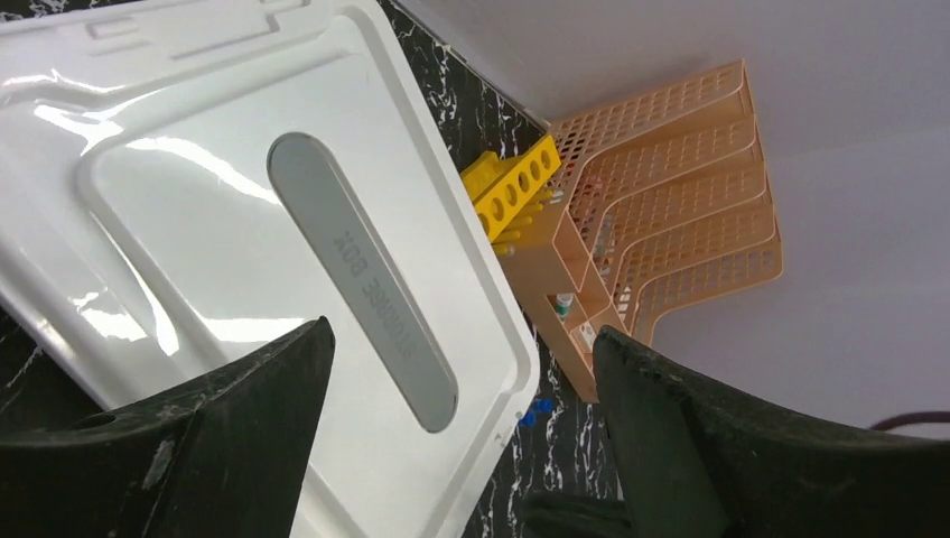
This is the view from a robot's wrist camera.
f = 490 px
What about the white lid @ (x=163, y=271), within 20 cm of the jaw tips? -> yep
